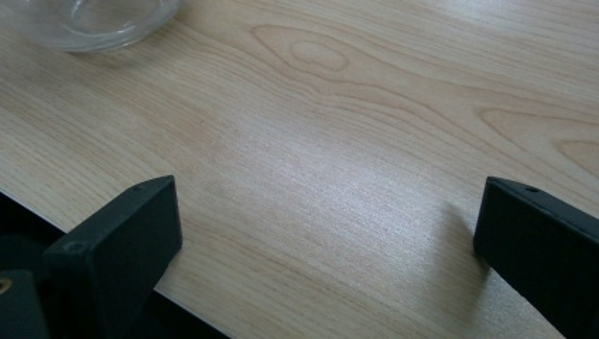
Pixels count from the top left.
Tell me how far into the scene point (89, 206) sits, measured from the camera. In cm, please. Point (89, 206) sits about 10.3 cm away.
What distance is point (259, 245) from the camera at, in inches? It's about 3.9 in away.
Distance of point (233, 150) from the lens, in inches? The camera is 4.4 in from point (233, 150).
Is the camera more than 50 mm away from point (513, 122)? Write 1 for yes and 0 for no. 1
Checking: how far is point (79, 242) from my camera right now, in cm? Roughly 5.6 cm from the viewpoint.
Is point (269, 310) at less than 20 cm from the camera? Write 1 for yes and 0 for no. 1
